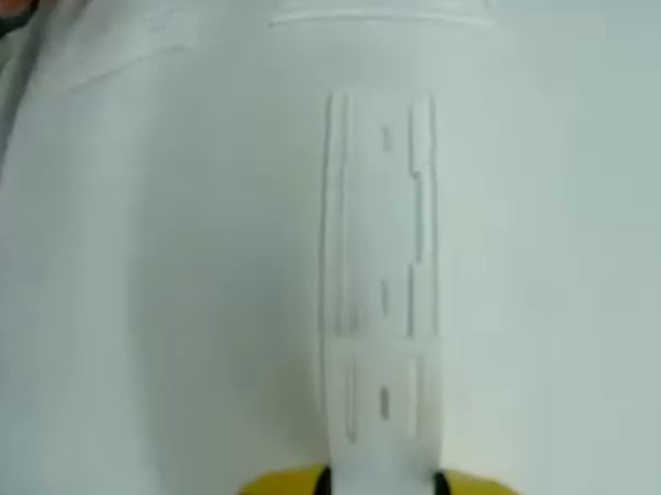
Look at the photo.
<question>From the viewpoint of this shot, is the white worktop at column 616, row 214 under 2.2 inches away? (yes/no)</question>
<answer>No</answer>
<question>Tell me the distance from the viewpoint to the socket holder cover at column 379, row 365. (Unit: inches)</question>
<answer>4.6 inches</answer>
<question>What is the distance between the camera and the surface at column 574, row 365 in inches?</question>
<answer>4.2 inches</answer>
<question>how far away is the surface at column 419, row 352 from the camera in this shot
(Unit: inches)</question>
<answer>4.5 inches</answer>
